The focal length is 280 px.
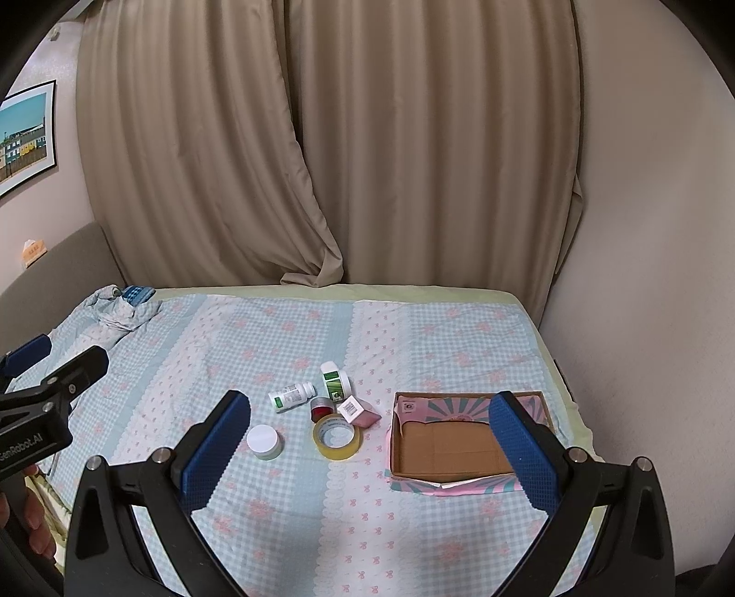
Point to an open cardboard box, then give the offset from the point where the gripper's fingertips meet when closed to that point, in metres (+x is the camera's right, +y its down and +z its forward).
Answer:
[450, 448], offset (0.170, 0.239, 0.388)

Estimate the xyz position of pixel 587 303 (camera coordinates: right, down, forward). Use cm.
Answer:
(71.4, -3.7, 71.1)

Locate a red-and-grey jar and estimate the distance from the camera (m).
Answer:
(321, 408), 0.580 m

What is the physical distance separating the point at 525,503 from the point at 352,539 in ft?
1.099

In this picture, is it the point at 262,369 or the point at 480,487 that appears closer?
the point at 480,487

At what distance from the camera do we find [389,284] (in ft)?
3.376

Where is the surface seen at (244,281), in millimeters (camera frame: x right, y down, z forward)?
(-534, -144, 1128)

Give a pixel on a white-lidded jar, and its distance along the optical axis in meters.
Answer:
(264,442), 0.511 meters

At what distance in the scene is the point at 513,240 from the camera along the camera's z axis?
92.3cm

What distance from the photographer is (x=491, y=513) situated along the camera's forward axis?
392mm

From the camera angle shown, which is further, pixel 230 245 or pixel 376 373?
pixel 230 245

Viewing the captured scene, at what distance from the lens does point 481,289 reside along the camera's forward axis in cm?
99.5

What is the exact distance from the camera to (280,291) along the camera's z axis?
1.022 m

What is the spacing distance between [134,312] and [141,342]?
16.1cm

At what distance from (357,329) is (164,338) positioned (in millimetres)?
696

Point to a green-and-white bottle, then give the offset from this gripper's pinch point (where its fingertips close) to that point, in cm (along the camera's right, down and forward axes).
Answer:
(336, 381), offset (-7.1, 11.1, 48.1)

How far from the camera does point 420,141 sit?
2.435 ft

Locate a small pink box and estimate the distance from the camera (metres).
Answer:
(359, 412), 0.515 metres

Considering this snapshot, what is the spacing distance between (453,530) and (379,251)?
0.891m

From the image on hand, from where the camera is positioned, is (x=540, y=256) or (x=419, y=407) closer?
(x=419, y=407)

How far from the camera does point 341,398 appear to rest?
61.9cm

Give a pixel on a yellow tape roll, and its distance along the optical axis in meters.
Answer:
[337, 436], 0.567 meters

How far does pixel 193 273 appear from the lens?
1085mm
